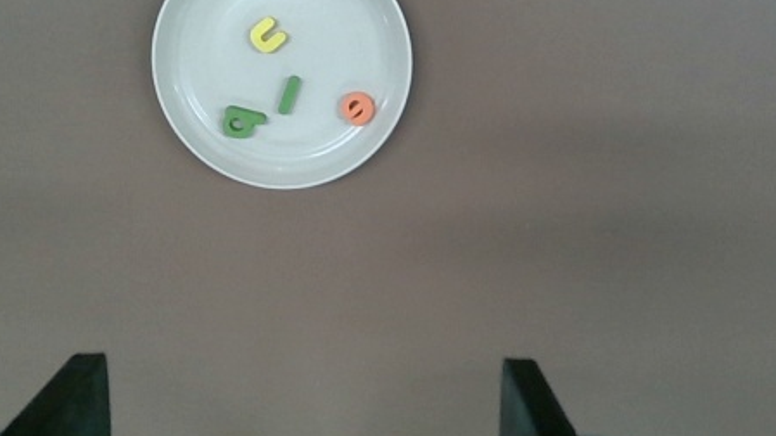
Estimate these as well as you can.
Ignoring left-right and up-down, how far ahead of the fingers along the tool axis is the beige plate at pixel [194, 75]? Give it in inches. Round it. 15 inches
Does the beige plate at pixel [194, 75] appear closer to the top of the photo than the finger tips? yes
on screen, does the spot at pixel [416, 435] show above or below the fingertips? below
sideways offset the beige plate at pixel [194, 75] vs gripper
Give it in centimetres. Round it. left 11 centimetres
